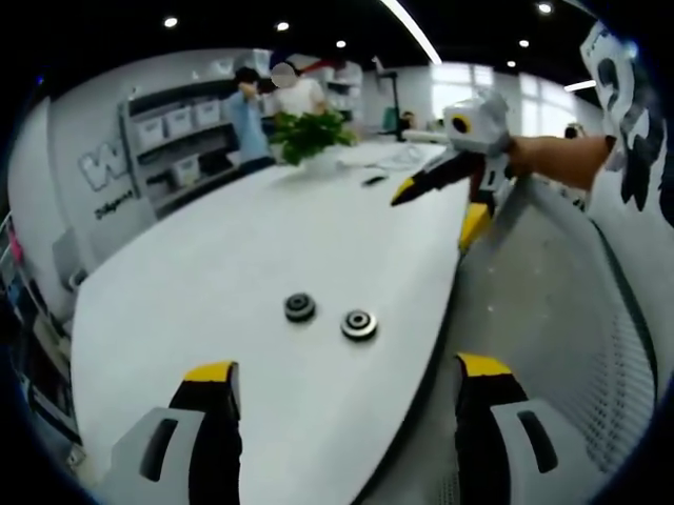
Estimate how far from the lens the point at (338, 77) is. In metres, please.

3.116 metres

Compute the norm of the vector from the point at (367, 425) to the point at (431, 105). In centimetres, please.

535.7 centimetres

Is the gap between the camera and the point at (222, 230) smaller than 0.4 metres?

nope

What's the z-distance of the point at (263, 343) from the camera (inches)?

10.3 inches

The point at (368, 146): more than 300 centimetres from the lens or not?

nope

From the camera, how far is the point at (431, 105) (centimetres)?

376.8 centimetres

